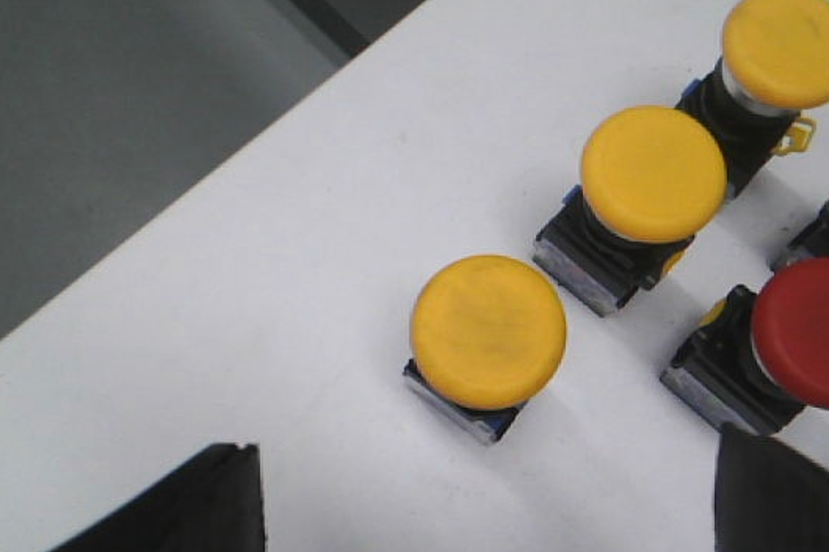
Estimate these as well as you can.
**If the image were flipped top-to-bottom, would the red button near (828, 331) lie to the right or left of the yellow button near (488, 326)?**
Right.

**Is it untrue that the yellow button near (488, 326) is not right of the red button near (828, 331)?**
No.

